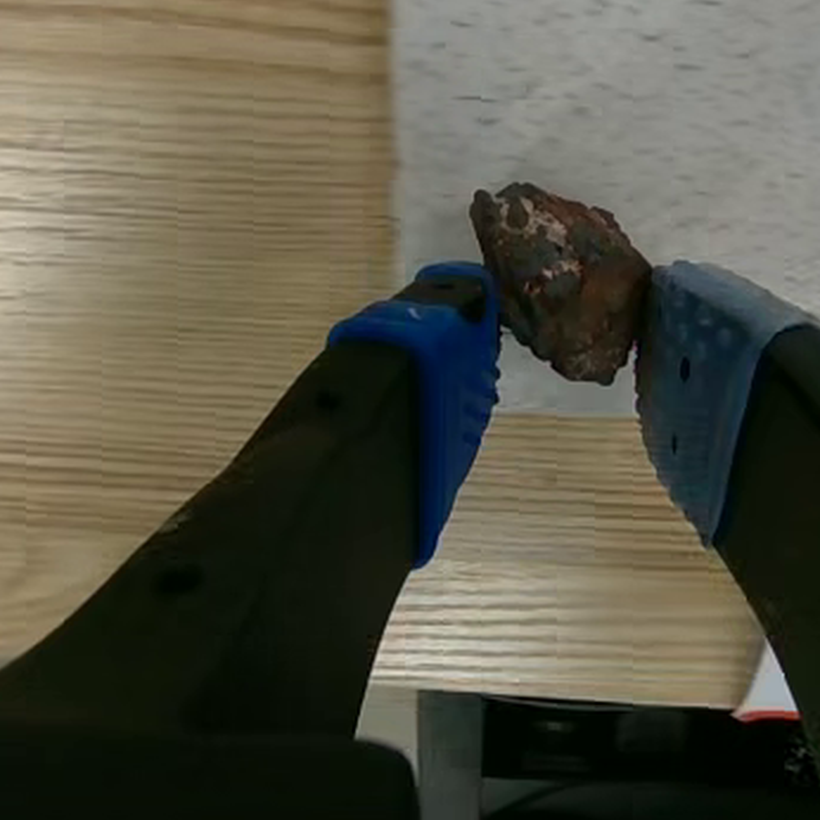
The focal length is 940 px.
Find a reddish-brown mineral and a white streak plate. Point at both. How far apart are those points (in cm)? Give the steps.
Reddish-brown mineral: pixel (558, 278), depth: about 12.7 cm
White streak plate: pixel (671, 10), depth: about 10.7 cm
Gap across the image: about 3.2 cm
Depth gap = 12.7 - 10.7 = 2.0 cm
Straight-line distance = sqrt(gap across the image^2 + depth gap^2) = sqrt(3.2^2 + 2.0^2) = 3.8 cm
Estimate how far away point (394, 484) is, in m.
0.107
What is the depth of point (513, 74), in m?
0.111
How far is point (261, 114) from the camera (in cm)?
12.7
